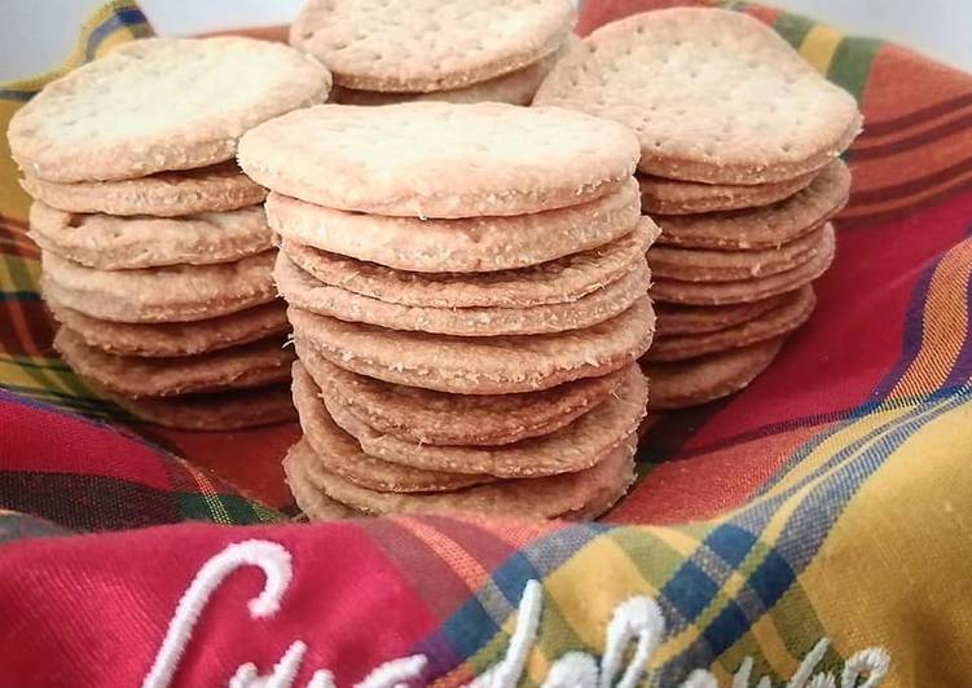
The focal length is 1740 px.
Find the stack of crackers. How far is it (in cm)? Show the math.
Pixel: (461, 304)
Opposite edges: (395, 106), (527, 514)
Span in the image = √((527 - 395)² + (514 - 106)²) = 429 px
True span ≈ 7.7 cm
Depth = focal length × true span / span in the image = 1740 × 7.7 / 429 = 31.2 cm
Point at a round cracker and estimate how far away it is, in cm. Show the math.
Pixel: (441, 157)
Opposite edges: (240, 157), (636, 161)
Span in the image = √((636 - 240)² + (161 - 157)²) = 396 px
True span ≈ 7.1 cm
Depth = focal length × true span / span in the image = 1740 × 7.1 / 396 = 31.2 cm
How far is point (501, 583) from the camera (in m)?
0.249
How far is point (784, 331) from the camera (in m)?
0.379
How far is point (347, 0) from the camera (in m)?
0.421
